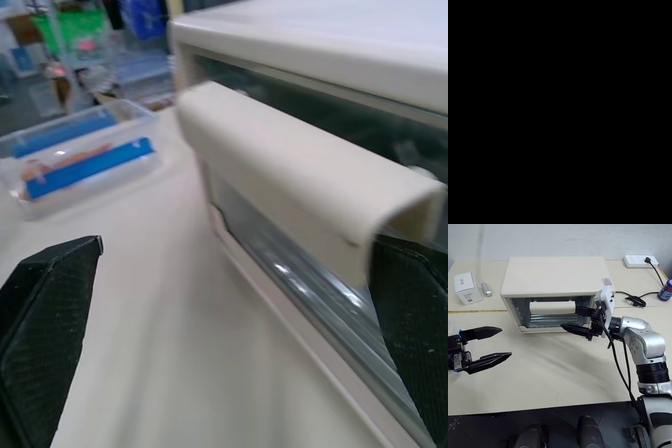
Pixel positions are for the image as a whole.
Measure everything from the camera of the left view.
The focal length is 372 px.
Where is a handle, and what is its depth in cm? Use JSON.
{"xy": [294, 175], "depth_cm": 10.3}
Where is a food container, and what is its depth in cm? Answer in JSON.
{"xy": [79, 161], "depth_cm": 42.2}
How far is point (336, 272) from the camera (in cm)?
9.9
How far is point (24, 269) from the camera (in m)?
0.07
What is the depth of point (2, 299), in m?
0.07
